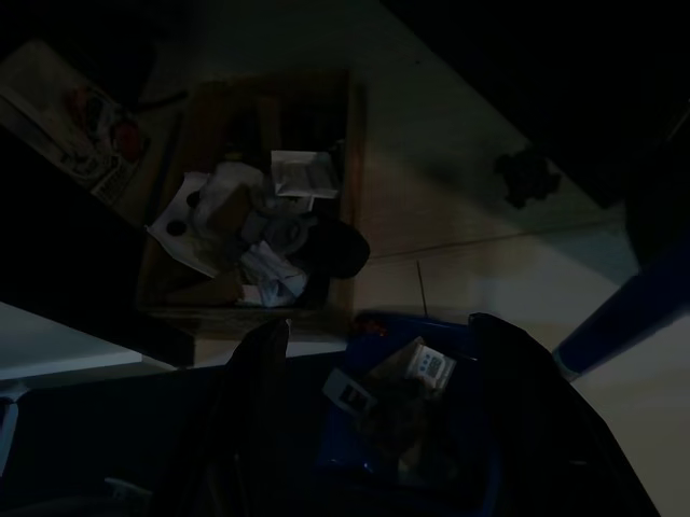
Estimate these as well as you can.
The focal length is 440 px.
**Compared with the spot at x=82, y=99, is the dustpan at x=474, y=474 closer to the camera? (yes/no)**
yes

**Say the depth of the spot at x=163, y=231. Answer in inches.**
roughly 27.5 inches

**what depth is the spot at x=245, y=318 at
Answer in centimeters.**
roughly 64.4 centimeters

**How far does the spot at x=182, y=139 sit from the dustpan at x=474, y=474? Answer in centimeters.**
roughly 71.1 centimeters

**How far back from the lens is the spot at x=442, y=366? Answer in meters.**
roughly 0.662 meters

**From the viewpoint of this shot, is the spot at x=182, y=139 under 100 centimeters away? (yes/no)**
yes

